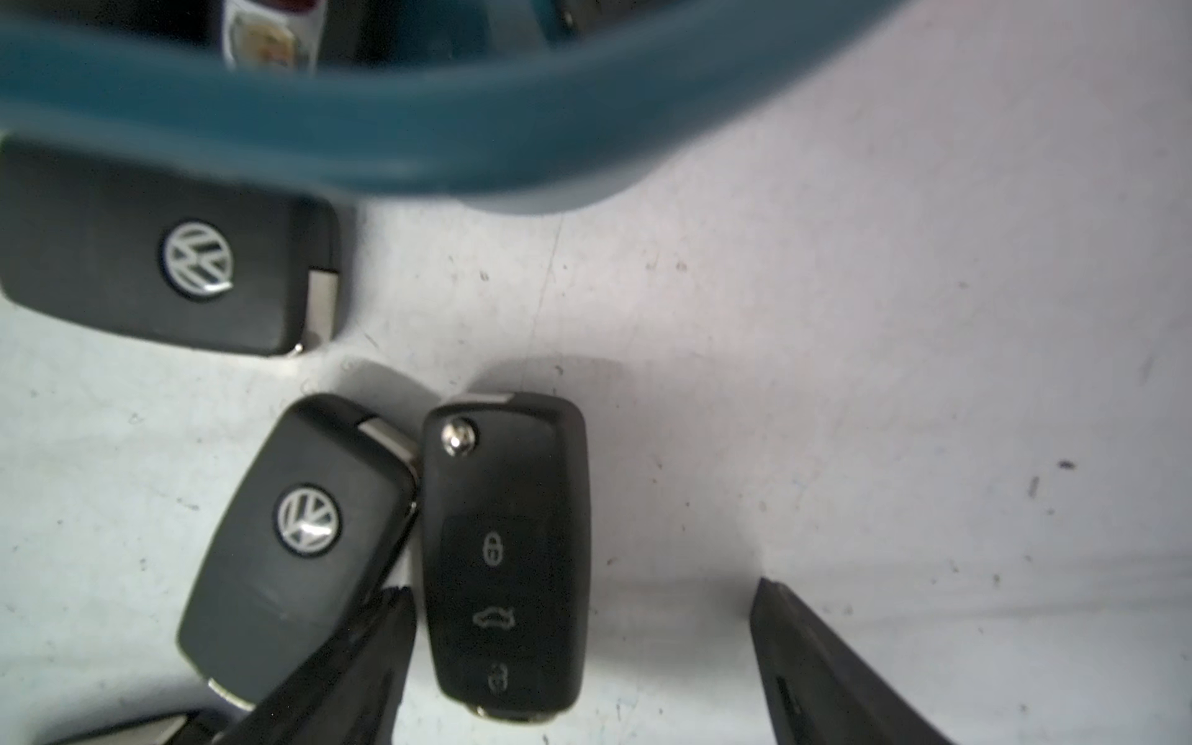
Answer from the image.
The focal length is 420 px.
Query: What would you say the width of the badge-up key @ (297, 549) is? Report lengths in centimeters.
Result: 3.3 cm.
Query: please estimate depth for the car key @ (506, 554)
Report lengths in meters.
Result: 0.079 m.
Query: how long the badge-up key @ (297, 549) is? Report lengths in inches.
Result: 2.5 in.
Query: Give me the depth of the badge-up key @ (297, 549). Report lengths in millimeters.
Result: 83 mm.
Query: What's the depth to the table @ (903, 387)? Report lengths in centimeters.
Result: 9.3 cm.
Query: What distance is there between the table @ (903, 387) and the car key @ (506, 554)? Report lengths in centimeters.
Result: 9.1 cm.
